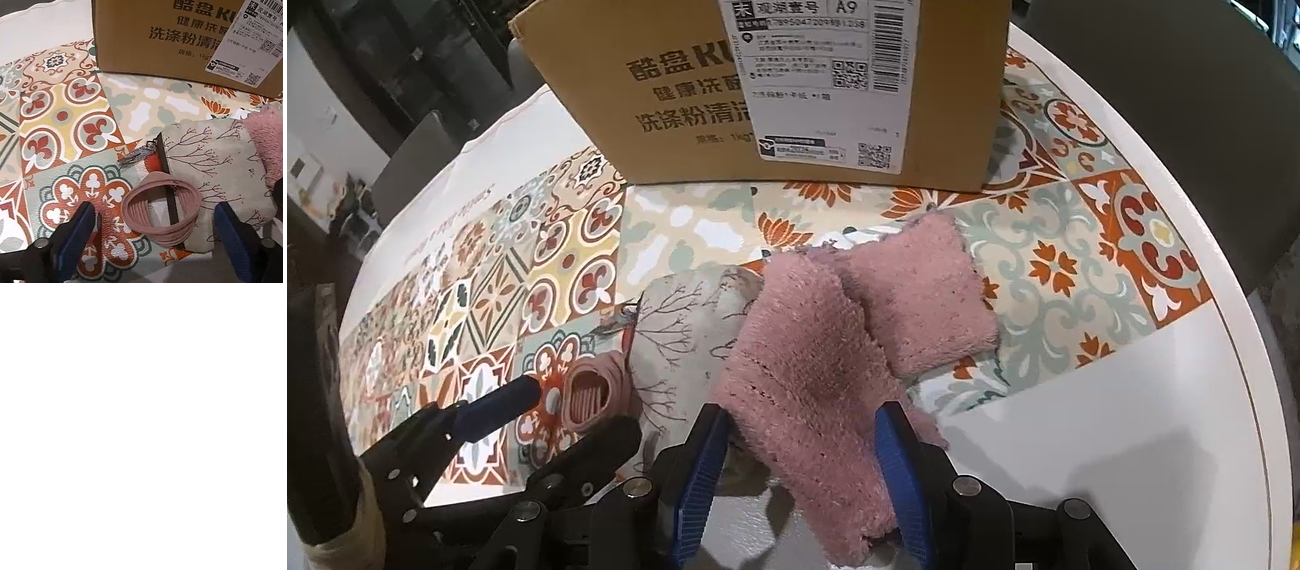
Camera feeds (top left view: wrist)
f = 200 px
[request] Can you tell how far the pouch seen at (218, 166) is from the camera, in centimeters? Roughly is fine. Spell it out.
[reply] Thirteen centimetres.
[request] What's the spatial distance between the pouch seen at (218, 166) and pixel (28, 228), in centimeters? Roughly is fine. Spell it out.
[reply] Fifteen centimetres.
[request] whether pixel (13, 123) is farther from the viewer than pixel (276, 131)
True or false?
[reply] True.
[request] distance from camera to pixel (169, 161), in centimeters? Roughly is fine. Spell it out.
[reply] Fourteen centimetres.
[request] Guess how far pixel (28, 228) is from the lens. Use centimeters. Roughly is fine. Spell it out.
[reply] Eleven centimetres.
[request] Give the depth of pixel (16, 239) relative to the camera. Use centimeters. Roughly is fine. Spell it out.
[reply] Eleven centimetres.
